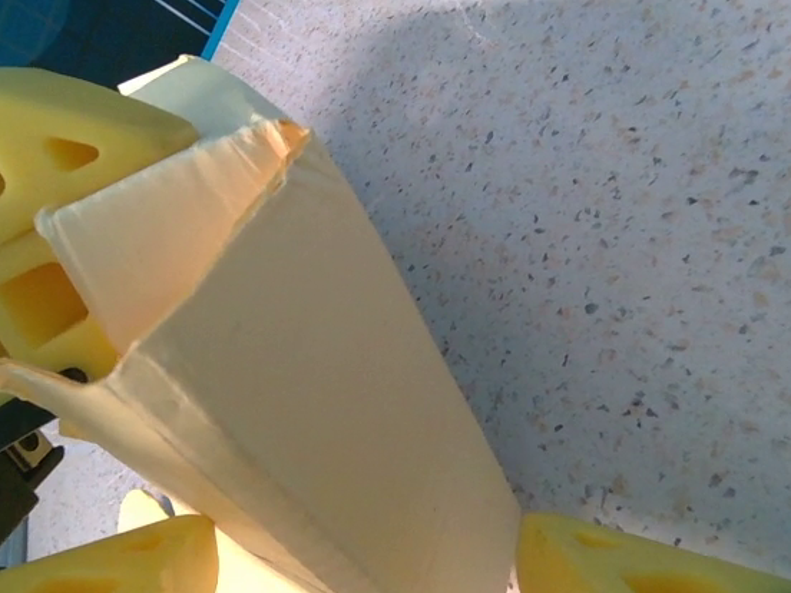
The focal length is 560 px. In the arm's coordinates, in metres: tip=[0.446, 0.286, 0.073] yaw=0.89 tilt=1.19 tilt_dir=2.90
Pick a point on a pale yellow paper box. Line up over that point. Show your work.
Pale yellow paper box: pixel (280, 391)
Going straight down, the gripper lands at: (444, 553)
Offset right in the image ≈ 0.021 m (measured parallel to the ground, though from here the point appears left of the landing spot)
Offset up in the image ≈ 0.009 m
Image right, in the arm's axes = (cos(yaw), sin(yaw)) = (cos(0.89), sin(0.89)) = (0.629, 0.777)
Image up, in the arm's axes = (-sin(yaw), cos(yaw)) = (-0.777, 0.629)
Move = offset right × image right + offset up × image up = 0.021 × (0.629, 0.777) + 0.009 × (-0.777, 0.629) = (0.006, 0.022) m
New position = tip + move = (0.446, 0.286) + (0.006, 0.022) = (0.452, 0.308) m
Distance to move = √(0.006² + 0.022²) = 0.023 m
Lined up before moving (within 0.02 m)? 0.023 ≥ 0.02, so no
